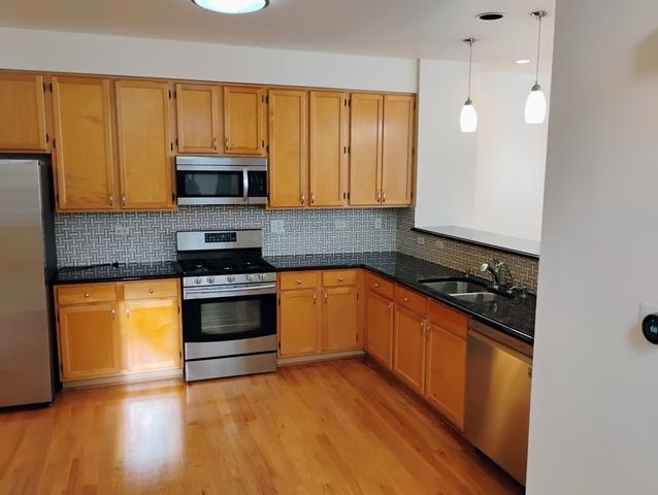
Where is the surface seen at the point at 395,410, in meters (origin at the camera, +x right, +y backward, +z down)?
(0.47, -3.69, 1.15)

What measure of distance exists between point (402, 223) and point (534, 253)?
1840 mm

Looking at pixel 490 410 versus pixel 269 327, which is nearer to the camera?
pixel 490 410

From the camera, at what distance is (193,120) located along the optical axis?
4145 millimetres

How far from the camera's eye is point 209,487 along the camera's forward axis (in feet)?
9.06

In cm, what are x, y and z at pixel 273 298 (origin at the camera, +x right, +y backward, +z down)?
(-45, -432, 42)

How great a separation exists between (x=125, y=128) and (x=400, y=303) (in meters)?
2.47

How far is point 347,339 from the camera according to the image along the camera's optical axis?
461 centimetres

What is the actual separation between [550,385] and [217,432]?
2140 mm

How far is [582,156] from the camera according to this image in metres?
1.85

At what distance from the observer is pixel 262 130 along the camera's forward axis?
4.34 metres

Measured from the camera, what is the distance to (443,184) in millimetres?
4855

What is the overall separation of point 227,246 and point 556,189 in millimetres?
3235

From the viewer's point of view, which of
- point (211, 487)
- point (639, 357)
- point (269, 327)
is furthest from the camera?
point (269, 327)

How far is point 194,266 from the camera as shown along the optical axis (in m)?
4.31

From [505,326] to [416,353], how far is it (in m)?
1.08

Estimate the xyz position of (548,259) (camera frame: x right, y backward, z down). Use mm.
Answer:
(851, -2041, 46)

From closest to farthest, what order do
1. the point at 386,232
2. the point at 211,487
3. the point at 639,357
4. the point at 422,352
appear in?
the point at 639,357 → the point at 211,487 → the point at 422,352 → the point at 386,232

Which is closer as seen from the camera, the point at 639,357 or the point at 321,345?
the point at 639,357

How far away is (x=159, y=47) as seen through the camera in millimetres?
3951

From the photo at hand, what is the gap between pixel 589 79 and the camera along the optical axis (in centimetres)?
181

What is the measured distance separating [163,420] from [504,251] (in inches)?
101

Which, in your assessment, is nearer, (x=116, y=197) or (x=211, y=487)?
(x=211, y=487)
